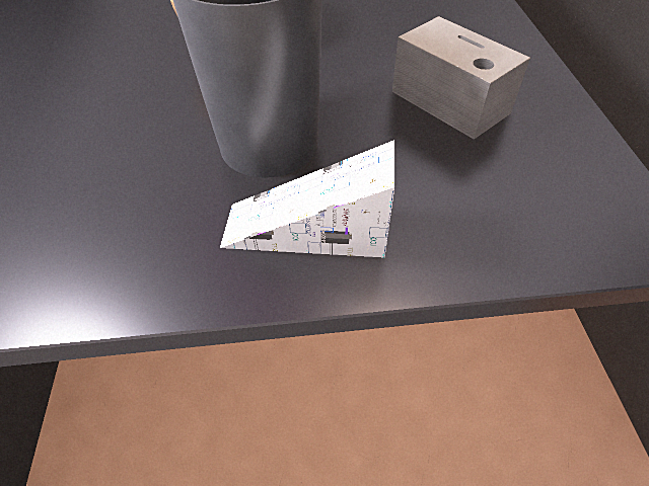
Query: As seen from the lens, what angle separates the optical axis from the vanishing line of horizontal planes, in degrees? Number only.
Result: 51
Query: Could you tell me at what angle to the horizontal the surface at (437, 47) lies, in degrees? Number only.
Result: 0
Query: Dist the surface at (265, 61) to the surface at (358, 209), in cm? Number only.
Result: 15.4
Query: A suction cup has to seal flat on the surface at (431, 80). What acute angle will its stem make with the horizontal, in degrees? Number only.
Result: 0
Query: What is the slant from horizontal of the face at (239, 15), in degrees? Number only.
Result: 88
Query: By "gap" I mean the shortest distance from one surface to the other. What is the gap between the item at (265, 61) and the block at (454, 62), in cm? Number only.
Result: 12.6
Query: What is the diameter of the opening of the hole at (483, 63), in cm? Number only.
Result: 2.3
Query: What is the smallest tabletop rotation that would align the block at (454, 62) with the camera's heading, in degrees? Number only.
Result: 40
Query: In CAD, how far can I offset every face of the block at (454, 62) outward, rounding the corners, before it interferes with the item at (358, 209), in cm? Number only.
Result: 16.5
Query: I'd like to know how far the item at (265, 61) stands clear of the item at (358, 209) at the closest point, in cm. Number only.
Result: 4.3
